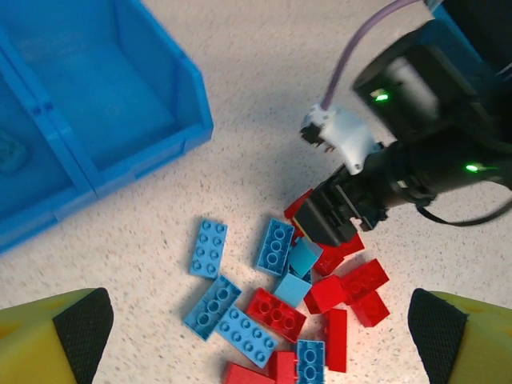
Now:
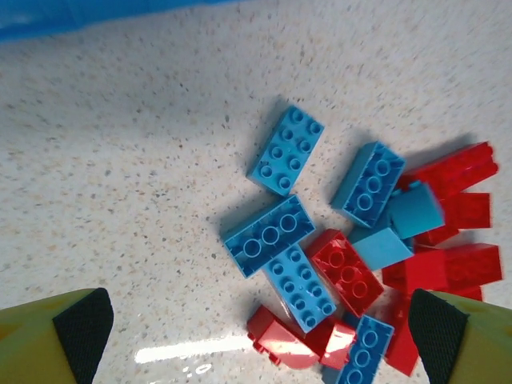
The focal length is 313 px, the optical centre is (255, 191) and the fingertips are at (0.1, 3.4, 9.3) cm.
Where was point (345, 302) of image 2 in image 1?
[281, 335]
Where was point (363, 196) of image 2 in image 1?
[270, 254]
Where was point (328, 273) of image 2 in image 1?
[262, 318]
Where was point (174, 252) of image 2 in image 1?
[154, 343]
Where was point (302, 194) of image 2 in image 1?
[230, 273]
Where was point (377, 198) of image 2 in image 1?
[281, 255]
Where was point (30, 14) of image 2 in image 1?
[32, 226]
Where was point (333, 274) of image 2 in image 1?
[265, 318]
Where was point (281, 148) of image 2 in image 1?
[203, 248]
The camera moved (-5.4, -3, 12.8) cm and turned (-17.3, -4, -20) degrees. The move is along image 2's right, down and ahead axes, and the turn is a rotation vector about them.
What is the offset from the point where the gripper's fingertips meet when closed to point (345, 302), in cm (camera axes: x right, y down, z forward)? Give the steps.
Match in image 1: (281, 335)
Lens distortion: small
Corrected for the turn = (281, 335) rotated by (17.3, 4, 20) degrees = (268, 237)
Parallax in x = 268 - 345 = -77 px
Pixels from centre = 268 - 255 = 13 px
Depth = (focal length * move right - pixels from centre * move ahead) / parallax = (313 * (-5.4) - 13 * 12.8) / (-77) = (-1690.2 - 166.4) / (-77) = -1856.6 / (-77) = 24.1 cm
Right of the camera = (x - centre x) * depth / focal length = (345 - 255) * 24.1 / 313 = 6.9 cm
Down from the camera = (y - centre y) * depth / focal length = (302 - 191) * 24.1 / 313 = 8.5 cm
From the fingertips = (right, down, depth) - fingertips = (6.9, 8.5, 24.1) - (0.1, 3.4, 9.3) = (6.8, 5.1, 14.8) cm
Between the fingers? no
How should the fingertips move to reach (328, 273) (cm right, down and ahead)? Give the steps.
Match in image 1: (262, 318)
Lens distortion: small
Corrected for the turn = (262, 318) rotated by (17.3, 4, 20) degrees = (257, 218)
Parallax in x = 257 - 328 = -71 px
Pixels from centre = 257 - 255 = 2 px
Depth = (focal length * move right - pixels from centre * move ahead) / parallax = (313 * (-5.4) - 2 * 12.8) / (-71) = (-1690.2 - 25.6) / (-71) = -1715.8 / (-71) = 24.2 cm
Right of the camera = (x - centre x) * depth / focal length = (328 - 255) * 24.2 / 313 = 5.6 cm
Down from the camera = (y - centre y) * depth / focal length = (273 - 191) * 24.2 / 313 = 6.3 cm
From the fingertips = (right, down, depth) - fingertips = (5.6, 6.3, 24.2) - (0.1, 3.4, 9.3) = (5.5, 2.9, 14.9) cm
Between the fingers? no
